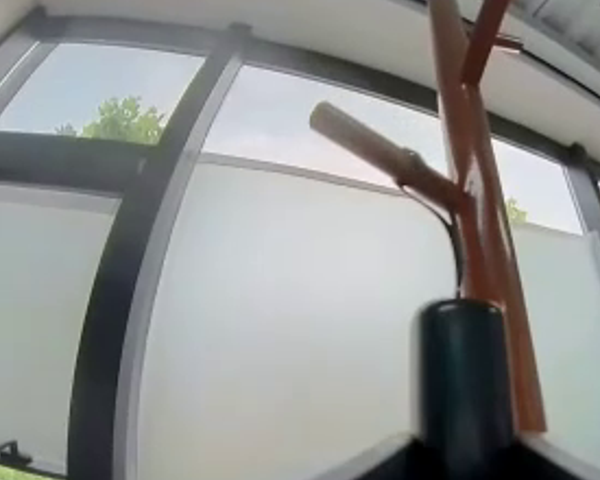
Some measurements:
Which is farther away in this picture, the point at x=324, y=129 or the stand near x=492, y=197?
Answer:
The point at x=324, y=129.
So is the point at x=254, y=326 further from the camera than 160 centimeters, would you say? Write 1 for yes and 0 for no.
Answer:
0
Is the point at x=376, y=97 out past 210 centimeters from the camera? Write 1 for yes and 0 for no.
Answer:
0
